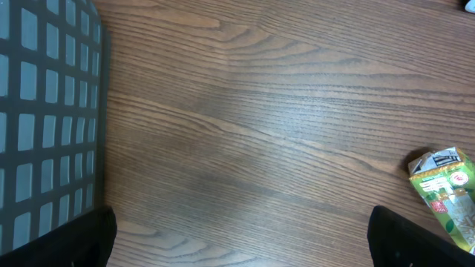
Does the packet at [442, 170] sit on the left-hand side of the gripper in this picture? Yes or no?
no
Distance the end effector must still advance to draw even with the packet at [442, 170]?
5.9 in ahead.
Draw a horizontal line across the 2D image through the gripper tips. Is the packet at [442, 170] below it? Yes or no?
No.
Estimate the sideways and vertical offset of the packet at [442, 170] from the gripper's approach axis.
You'd move 8.9 in to the right and 3.2 in down.
